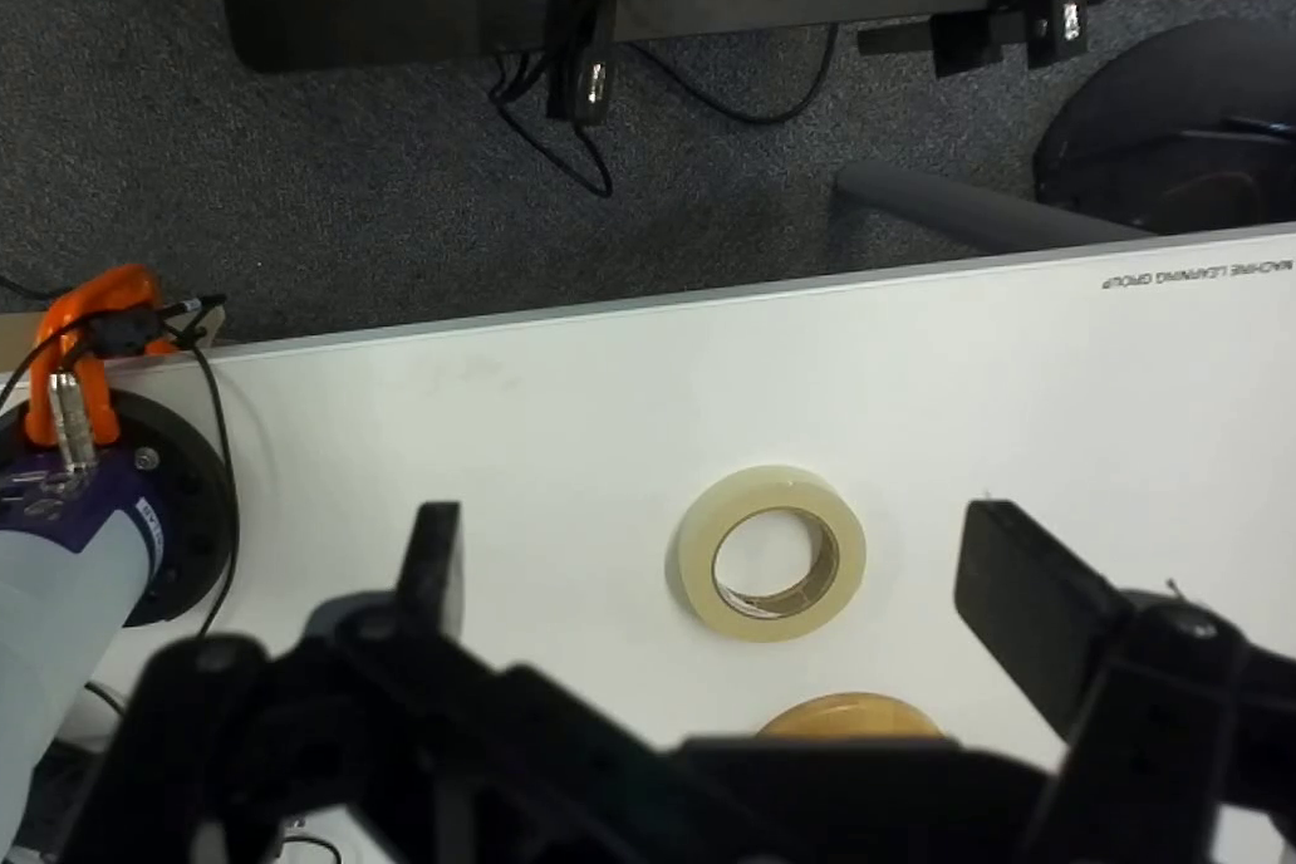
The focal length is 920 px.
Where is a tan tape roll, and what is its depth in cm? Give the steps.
Position in the image: (771, 490)
Edge pixels: (700, 623), (834, 489)
Size in the image = sqrt((834 - 700)**2 + (623 - 489)**2) = 190 px
True size ~ 12.1 cm
Distance from the camera = focal length * true size / size in the image = 920 * 12.1 / 190 = 58.6 cm
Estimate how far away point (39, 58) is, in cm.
125.1
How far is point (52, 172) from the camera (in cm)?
130.3
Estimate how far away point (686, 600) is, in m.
0.615
